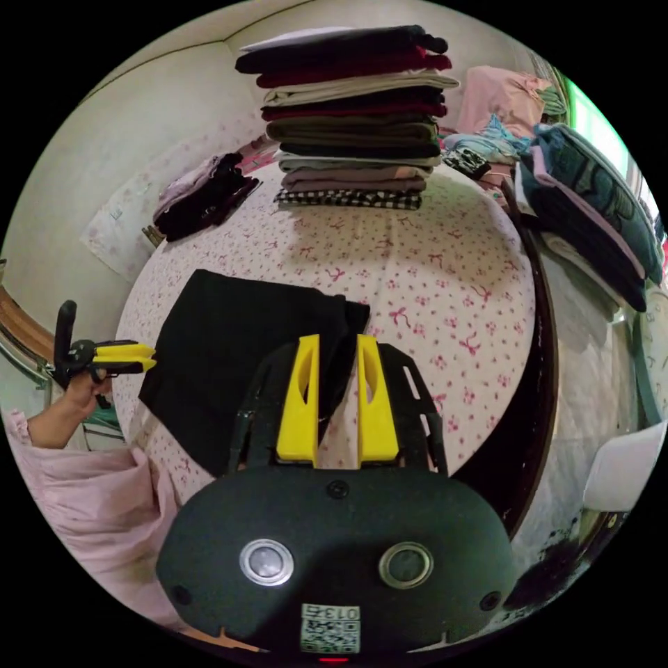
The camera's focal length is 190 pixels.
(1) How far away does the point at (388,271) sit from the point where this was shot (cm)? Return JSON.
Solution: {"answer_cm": 33.7}
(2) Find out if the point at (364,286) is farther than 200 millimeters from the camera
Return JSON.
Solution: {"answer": true}
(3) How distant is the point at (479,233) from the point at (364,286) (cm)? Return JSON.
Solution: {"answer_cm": 32.0}
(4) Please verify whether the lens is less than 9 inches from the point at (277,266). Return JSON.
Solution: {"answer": false}
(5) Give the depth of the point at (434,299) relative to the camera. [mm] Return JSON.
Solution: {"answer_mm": 295}
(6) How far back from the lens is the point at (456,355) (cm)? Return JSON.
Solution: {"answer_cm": 25.2}
